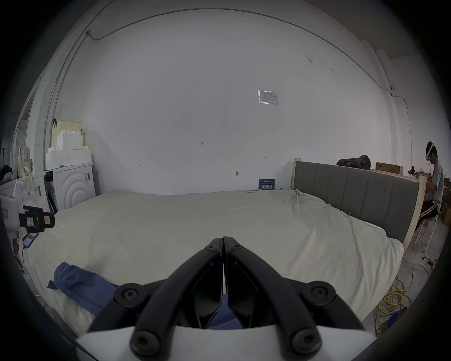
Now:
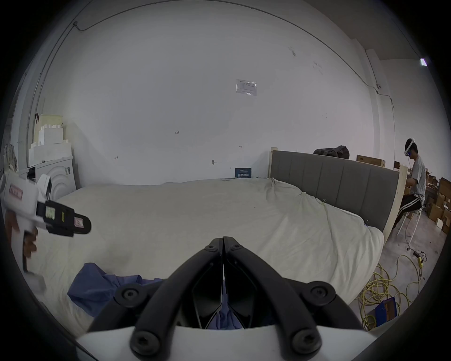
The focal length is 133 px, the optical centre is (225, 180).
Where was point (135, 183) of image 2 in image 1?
[157, 193]
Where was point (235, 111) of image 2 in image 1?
[258, 122]
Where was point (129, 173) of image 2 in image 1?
[151, 182]
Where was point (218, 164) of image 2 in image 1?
[242, 175]
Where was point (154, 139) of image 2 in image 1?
[177, 149]
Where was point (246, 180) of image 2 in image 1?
[270, 192]
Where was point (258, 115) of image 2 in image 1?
[281, 125]
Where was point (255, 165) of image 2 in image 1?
[279, 176]
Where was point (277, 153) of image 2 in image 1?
[300, 163]
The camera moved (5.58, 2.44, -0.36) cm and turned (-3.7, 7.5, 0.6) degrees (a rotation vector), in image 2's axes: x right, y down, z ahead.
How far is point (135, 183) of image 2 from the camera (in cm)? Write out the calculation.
Same point in image 1: (157, 193)
Lens distortion: too large to triangulate
Depth by eye ≈ 110.9 cm
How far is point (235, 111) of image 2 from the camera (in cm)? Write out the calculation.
Same point in image 1: (258, 122)
Lens distortion: too large to triangulate
Depth by eye ≈ 117.9 cm
